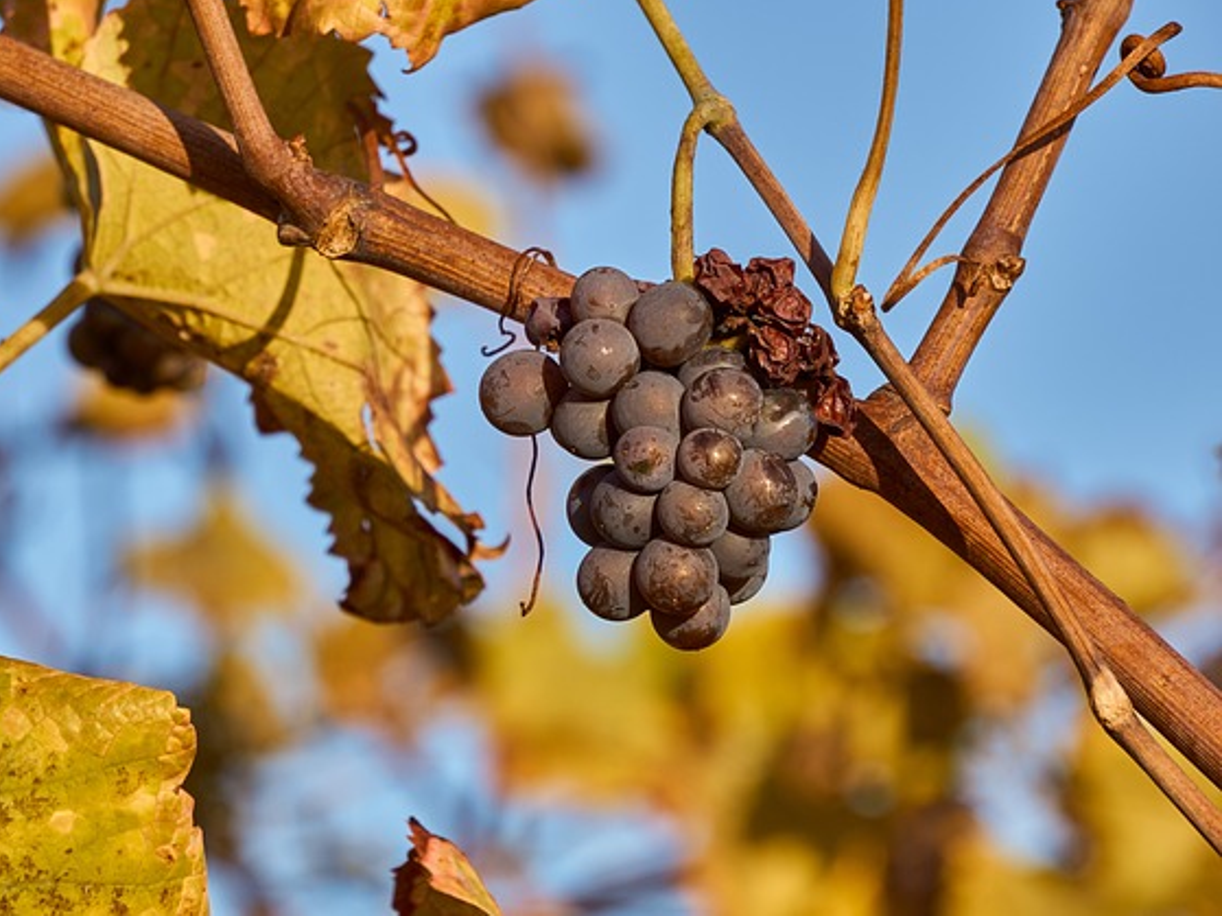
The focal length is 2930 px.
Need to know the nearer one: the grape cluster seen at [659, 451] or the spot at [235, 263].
The grape cluster seen at [659, 451].

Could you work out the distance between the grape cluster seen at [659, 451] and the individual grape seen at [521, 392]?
2.8 centimeters.

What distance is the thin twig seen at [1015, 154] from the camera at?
48.7 centimeters.

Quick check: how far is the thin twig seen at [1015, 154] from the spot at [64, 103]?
15.7 centimeters.

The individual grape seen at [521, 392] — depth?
46.1 centimeters.

